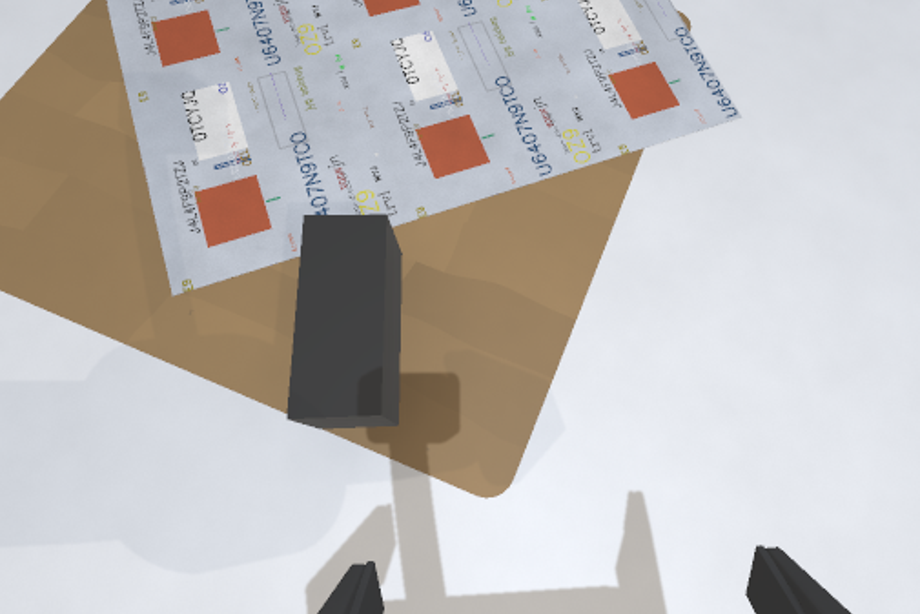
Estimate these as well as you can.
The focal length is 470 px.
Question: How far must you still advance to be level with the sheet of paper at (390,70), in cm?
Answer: approximately 20.0 centimeters

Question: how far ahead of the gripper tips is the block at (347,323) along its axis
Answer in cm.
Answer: approximately 7.7 centimeters

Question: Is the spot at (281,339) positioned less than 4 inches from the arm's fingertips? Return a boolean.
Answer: false

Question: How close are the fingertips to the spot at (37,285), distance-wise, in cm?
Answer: approximately 25.5 centimeters

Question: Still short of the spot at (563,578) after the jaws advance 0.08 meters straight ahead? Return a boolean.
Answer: false

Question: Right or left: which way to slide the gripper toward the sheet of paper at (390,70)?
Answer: left

